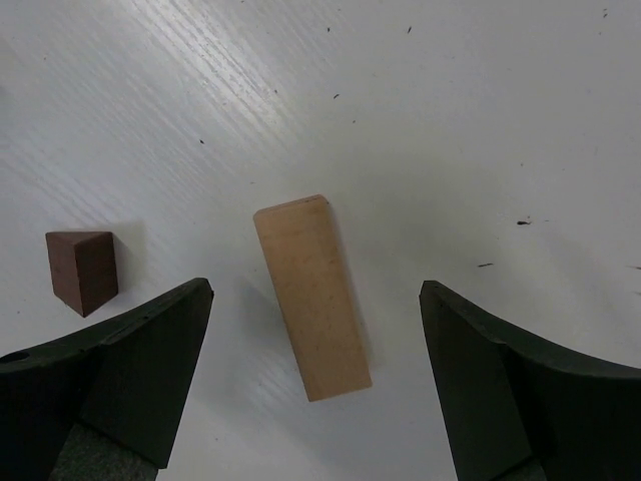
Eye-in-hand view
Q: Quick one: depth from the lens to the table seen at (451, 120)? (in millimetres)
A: It's roughly 169 mm from the lens.
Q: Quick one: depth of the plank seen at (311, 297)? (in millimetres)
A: It's roughly 169 mm from the lens.
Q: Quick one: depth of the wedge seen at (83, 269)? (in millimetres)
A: It's roughly 155 mm from the lens.
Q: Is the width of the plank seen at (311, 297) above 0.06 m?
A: no
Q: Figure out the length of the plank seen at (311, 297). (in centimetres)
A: Best guess, 9.0 cm.
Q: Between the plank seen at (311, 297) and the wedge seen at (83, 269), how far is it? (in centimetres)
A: Around 9.2 cm, point to point.
